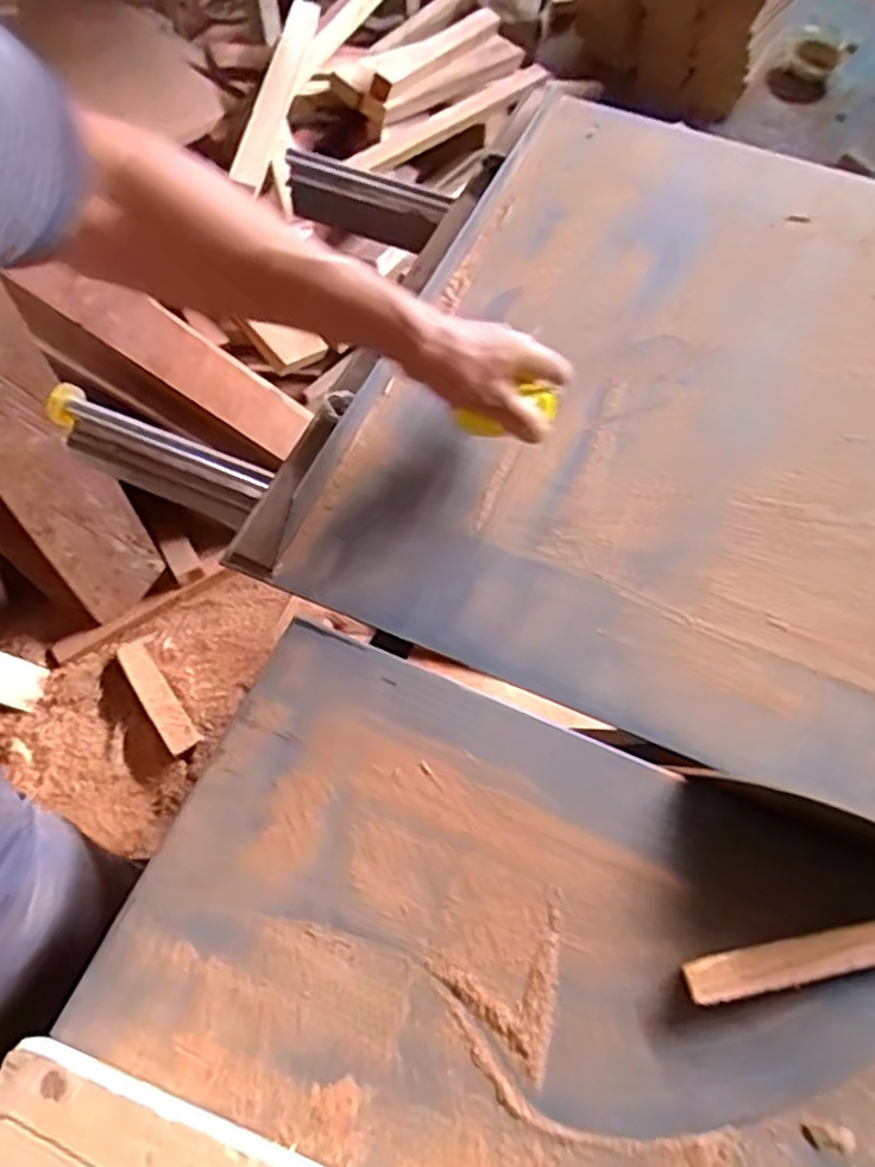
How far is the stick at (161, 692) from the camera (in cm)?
128.1
